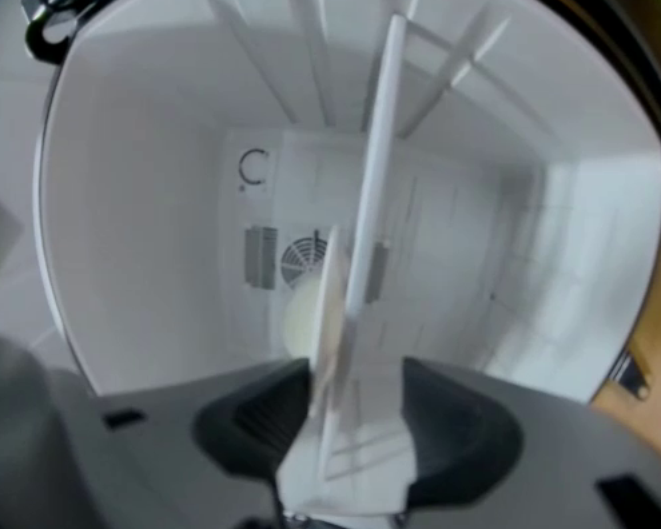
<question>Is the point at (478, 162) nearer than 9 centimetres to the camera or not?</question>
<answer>no</answer>
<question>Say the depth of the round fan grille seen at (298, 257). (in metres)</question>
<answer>About 0.258 metres.</answer>
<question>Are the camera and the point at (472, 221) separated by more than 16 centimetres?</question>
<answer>yes</answer>
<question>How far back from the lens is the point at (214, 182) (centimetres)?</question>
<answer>It's roughly 22.7 centimetres from the lens.</answer>
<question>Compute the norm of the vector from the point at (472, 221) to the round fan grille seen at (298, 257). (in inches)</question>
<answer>9.1 inches or so.</answer>
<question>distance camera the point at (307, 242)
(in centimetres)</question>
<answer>It's about 25.3 centimetres away.</answer>
